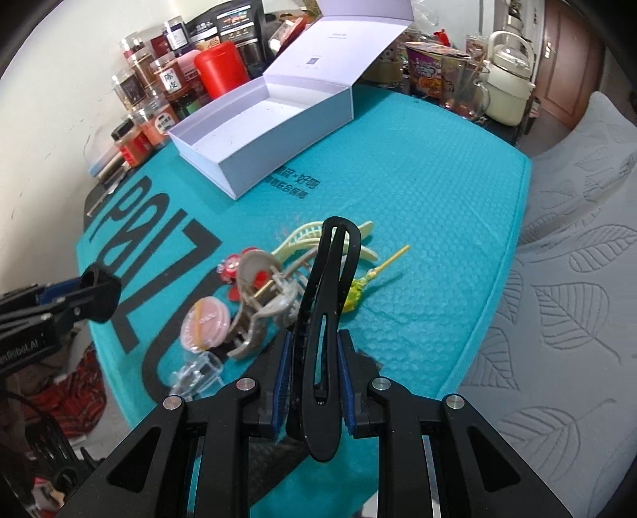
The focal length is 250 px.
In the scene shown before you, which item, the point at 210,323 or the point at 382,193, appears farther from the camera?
the point at 382,193

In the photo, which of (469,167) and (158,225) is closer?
(469,167)

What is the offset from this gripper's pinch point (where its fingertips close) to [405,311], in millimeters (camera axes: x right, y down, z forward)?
(73, -5, 57)

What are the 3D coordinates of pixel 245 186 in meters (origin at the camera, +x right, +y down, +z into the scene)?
(-0.081, -0.103, 0.275)

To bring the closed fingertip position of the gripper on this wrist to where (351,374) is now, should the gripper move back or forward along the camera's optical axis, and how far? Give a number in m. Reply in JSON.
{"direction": "back", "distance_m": 0.050}

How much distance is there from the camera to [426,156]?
257 mm

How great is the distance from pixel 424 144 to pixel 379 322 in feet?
0.786

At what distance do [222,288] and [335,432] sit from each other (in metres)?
0.181

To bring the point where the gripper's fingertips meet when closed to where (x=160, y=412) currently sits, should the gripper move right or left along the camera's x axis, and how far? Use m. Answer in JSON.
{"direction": "left", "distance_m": 0.047}

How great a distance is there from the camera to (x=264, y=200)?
0.880 ft

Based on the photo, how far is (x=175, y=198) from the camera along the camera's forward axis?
0.308 m

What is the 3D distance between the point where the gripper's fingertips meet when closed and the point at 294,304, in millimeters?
37

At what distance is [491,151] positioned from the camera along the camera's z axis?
0.239 meters

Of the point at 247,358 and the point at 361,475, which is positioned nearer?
the point at 361,475

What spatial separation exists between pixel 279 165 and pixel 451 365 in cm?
28.8

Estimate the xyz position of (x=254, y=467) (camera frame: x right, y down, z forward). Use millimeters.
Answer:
(-46, 153, 143)

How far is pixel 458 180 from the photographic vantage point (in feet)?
0.764

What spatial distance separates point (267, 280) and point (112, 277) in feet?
0.393

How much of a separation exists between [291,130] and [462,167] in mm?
215

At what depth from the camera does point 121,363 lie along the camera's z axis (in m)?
0.200

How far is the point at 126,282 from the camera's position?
0.831ft

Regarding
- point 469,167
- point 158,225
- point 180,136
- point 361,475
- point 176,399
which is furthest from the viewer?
point 180,136

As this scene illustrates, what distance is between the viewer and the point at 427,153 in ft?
0.849

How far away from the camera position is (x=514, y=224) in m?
0.192

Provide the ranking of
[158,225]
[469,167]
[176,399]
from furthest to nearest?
[158,225]
[469,167]
[176,399]

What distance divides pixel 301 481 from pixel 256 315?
134mm

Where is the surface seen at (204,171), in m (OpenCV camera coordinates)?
(-0.154, -0.142, 0.301)
